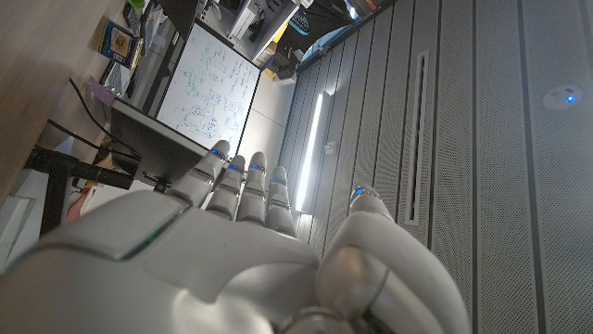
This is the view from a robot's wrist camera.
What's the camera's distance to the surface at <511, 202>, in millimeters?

The camera is 944 millimeters from the surface at <511, 202>.

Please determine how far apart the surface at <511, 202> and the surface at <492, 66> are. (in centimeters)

The distance is about 72.4 centimeters.

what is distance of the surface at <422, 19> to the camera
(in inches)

About 63.8 inches from the camera.

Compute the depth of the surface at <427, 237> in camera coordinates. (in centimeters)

The surface at <427, 237> sits about 117.0 centimeters away.

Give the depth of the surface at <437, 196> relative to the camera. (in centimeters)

118.6 centimeters.

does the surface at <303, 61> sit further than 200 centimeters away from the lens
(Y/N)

Y.

